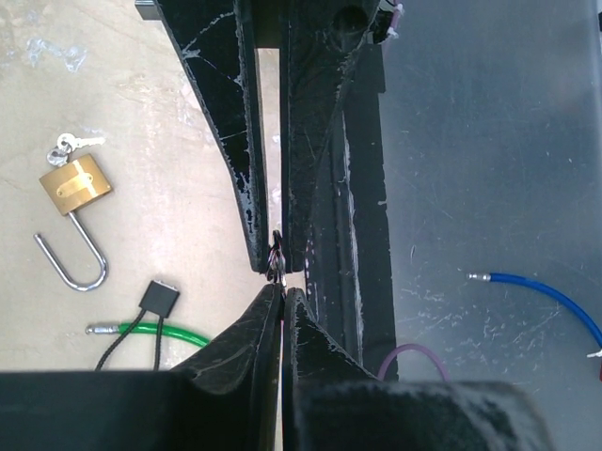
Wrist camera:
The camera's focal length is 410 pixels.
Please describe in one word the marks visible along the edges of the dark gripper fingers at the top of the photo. Scratches
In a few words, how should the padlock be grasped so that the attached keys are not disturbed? Grip the body's sides, avoiding the keys.
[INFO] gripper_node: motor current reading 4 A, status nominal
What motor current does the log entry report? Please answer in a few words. 4 A
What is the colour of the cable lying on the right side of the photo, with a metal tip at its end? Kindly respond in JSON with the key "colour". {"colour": "blue"}
Quick one: depth of the brass padlock near column 76, row 184? 42.2 cm
What distance is there between the spot at pixel column 52, row 229 and the brass padlock near column 76, row 184? 5.6 cm
